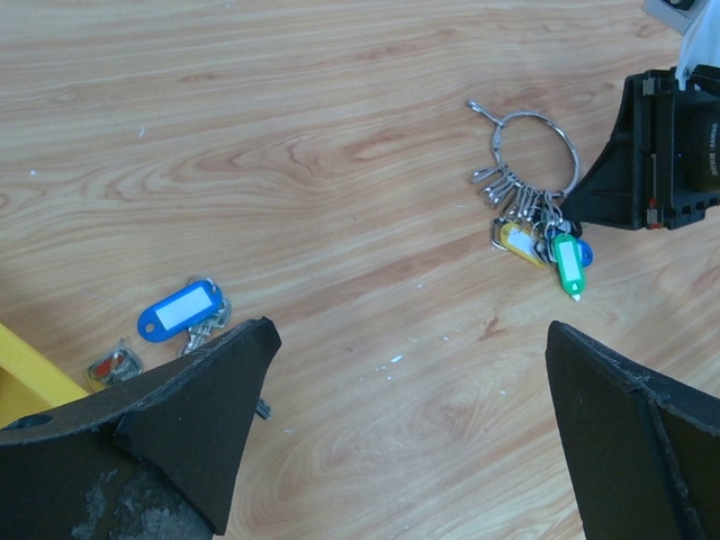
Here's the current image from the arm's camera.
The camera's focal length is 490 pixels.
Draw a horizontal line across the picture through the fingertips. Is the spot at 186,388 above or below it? below
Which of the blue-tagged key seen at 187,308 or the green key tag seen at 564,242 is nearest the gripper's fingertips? blue-tagged key
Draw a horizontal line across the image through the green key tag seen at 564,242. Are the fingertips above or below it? below
